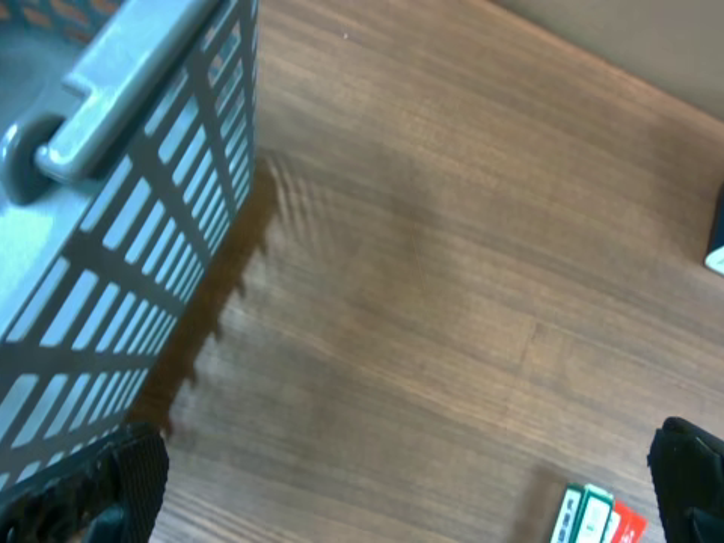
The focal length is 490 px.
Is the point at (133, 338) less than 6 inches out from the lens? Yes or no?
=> No.
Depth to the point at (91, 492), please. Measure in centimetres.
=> Roughly 7.9 centimetres from the viewpoint.
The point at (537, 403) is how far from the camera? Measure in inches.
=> The camera is 15.2 inches from the point at (537, 403).
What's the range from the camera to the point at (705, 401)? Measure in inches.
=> 15.7 inches from the camera.
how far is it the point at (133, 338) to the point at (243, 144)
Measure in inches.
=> They're about 4.9 inches apart.
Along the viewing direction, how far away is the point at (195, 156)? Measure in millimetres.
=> That's 213 millimetres.
